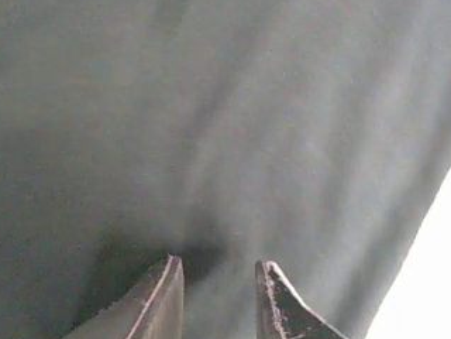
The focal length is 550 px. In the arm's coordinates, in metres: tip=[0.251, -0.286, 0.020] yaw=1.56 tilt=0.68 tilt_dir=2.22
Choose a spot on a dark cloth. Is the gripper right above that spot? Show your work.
Dark cloth: at (220, 50)
Spot straight below the gripper: (197, 250)
Gap right in the image ≈ 0.008 m
Gap up in the image ≈ 0.056 m
Image right, in the arm's axes = (cos(yaw), sin(yaw)) = (cos(1.56), sin(1.56)) = (0.011, 1.000)
Image up, in the arm's axes = (-sin(yaw), cos(yaw)) = (-1.000, 0.011)
Move = gap right × image right + gap up × image up = 0.008 × (0.011, 1.000) + 0.056 × (-1.000, 0.011) = (-0.056, 0.009) m
Goal = tip + move = (0.251, -0.286) + (-0.056, 0.009) = (0.195, -0.277) m
Length of the move = √((-0.056)² + 0.009²) = 0.057 m
Lined up (within 0.02 m)? 0.057 ≥ 0.02, so no
